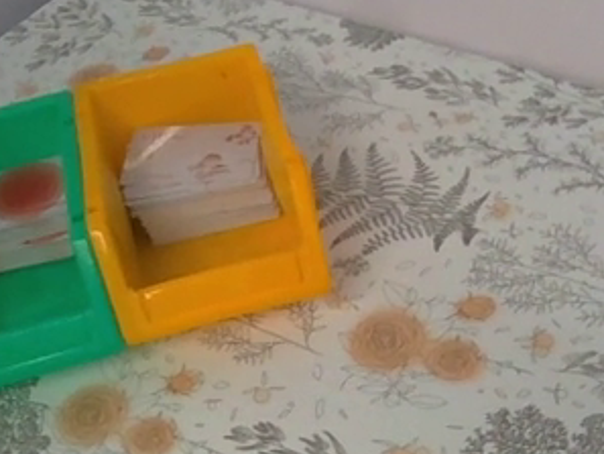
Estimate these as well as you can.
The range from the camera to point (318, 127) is 0.64 m.
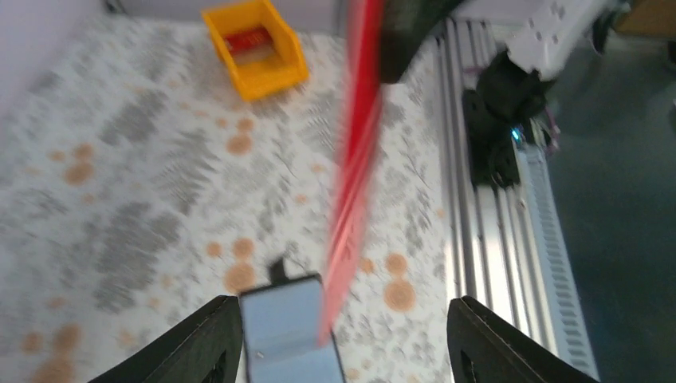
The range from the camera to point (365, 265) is 0.45 m.
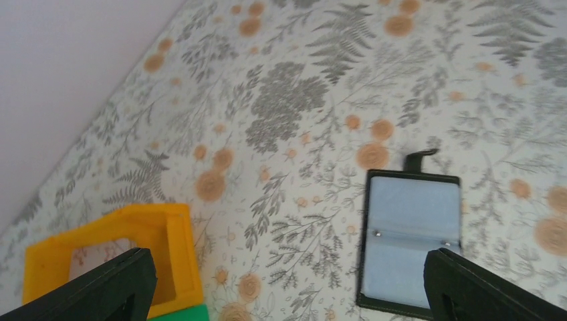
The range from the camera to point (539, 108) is 0.35 m.
